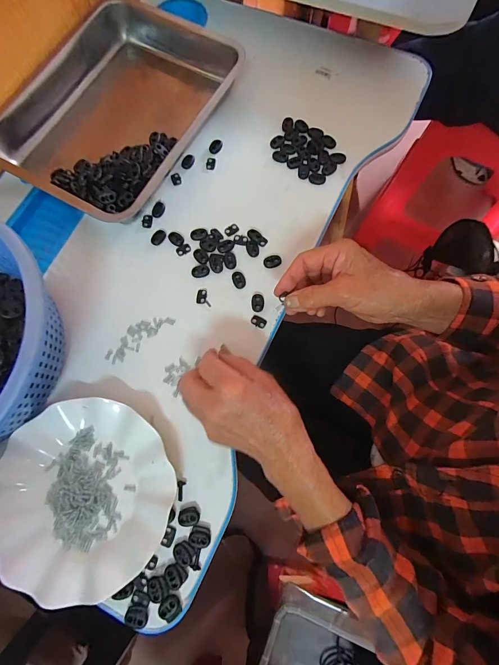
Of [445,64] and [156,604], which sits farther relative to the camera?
[445,64]

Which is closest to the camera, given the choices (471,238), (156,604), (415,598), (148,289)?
(415,598)

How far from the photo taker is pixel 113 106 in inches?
19.08

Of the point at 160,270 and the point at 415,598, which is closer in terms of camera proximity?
the point at 415,598

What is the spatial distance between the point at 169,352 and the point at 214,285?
0.313ft

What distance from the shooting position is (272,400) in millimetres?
288

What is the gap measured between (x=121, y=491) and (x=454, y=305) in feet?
1.237

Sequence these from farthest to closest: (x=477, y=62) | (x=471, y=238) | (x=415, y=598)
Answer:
(x=471, y=238) > (x=477, y=62) > (x=415, y=598)

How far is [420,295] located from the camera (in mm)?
299

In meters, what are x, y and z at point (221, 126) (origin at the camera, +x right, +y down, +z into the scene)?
(-0.039, -0.285, 0.457)

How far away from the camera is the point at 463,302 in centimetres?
31.0

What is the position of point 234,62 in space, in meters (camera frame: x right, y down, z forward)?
(-0.021, -0.369, 0.450)

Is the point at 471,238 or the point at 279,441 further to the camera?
the point at 471,238

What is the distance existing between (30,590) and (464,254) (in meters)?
0.965

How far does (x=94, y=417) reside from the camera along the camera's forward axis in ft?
1.164

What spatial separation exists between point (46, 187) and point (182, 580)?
0.455m

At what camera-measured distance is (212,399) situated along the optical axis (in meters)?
0.282

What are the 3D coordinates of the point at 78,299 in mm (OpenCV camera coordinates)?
(-208, -41, 402)

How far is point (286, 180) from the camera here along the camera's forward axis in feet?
1.426

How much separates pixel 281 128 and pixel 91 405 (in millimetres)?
429

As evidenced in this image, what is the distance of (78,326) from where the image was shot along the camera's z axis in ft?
1.292

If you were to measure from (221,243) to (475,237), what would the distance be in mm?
669

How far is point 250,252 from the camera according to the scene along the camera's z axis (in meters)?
0.409
